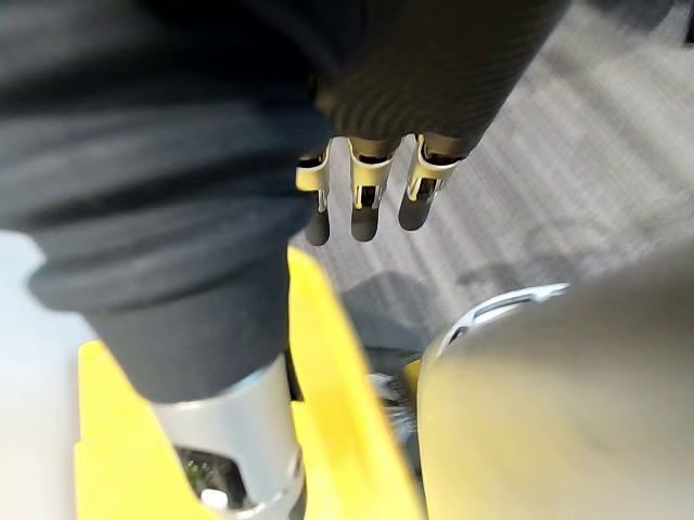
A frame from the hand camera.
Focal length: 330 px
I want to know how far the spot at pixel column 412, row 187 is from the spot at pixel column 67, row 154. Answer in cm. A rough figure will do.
11 cm.
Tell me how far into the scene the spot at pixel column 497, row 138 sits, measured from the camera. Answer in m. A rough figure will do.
0.58 m.
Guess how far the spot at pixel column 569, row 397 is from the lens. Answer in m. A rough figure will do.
0.11 m.
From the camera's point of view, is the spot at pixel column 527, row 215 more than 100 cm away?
No.
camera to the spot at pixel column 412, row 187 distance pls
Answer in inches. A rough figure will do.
5 in.
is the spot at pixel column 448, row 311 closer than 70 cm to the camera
Yes.
